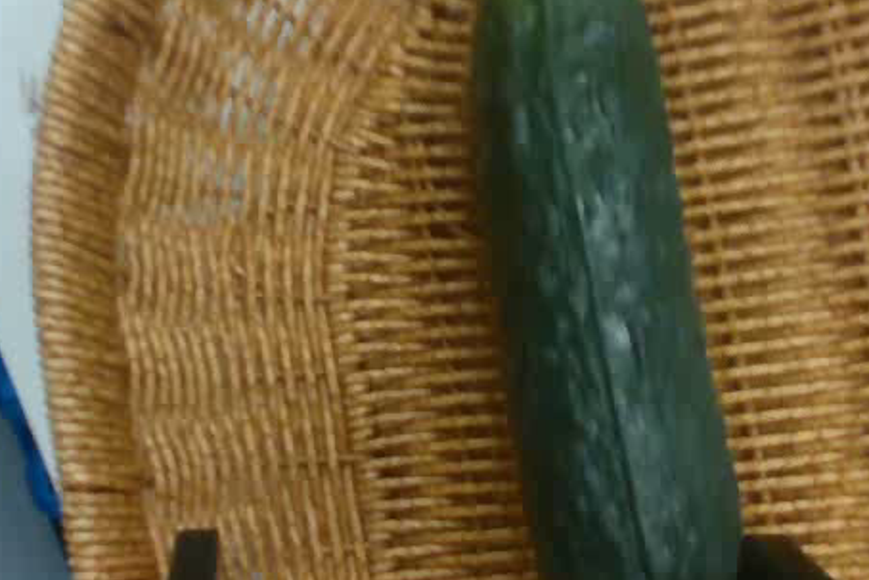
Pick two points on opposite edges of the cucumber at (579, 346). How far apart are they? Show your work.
True size ~ 3.9 cm
Edge pixels: (510, 358), (704, 325)
Size in the image = sqrt((704 - 510)**2 + (358 - 325)**2) = 197 px
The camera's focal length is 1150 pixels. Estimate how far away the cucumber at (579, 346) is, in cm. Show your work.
Distance = focal length * true size / size in the image = 1150 * 3.9 / 197 = 22.8 cm
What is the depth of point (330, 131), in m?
0.289
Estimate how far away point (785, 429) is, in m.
0.259
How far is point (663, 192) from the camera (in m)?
0.238
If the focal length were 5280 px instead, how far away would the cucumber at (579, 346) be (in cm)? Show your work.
Distance = focal length * true size / size in the image = 5280 * 3.9 / 197 = 104.5 cm
